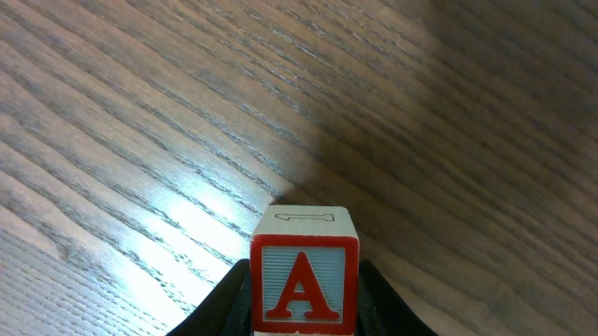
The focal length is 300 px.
distance camera to pixel (530,137) (centimeters): 10.5
pixel (564,273) camera distance (centimeters): 11.1
pixel (106,93) z-depth (centimeters): 10.8
depth reading for pixel (92,82) (centimeters): 10.7
